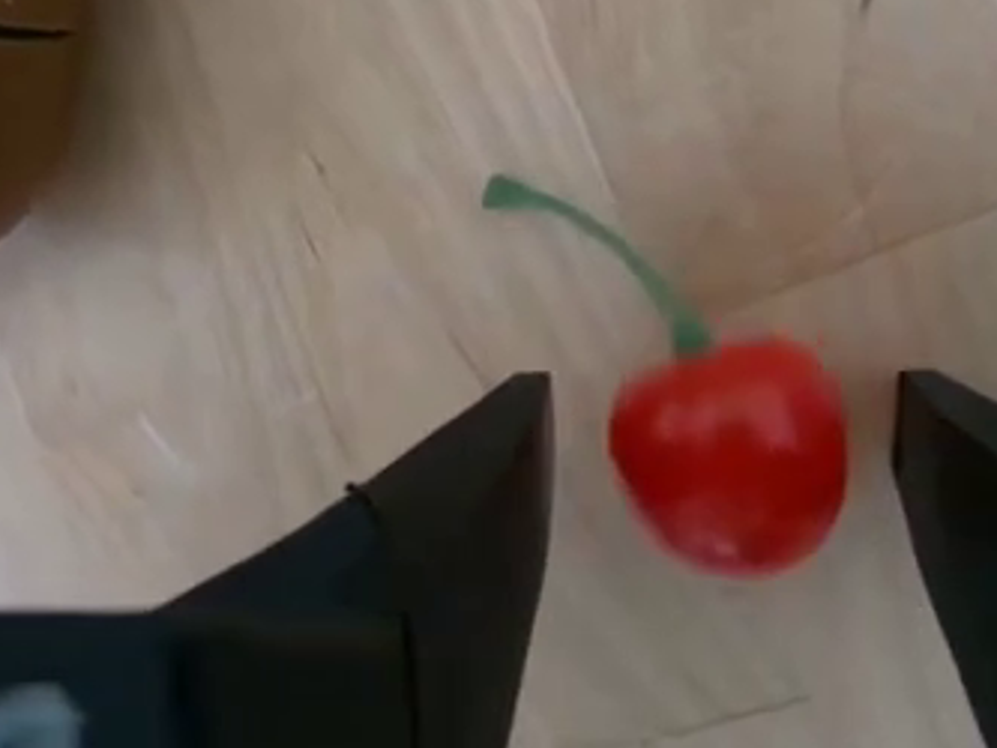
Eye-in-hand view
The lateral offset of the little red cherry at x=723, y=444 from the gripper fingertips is 1 millimetre to the left.
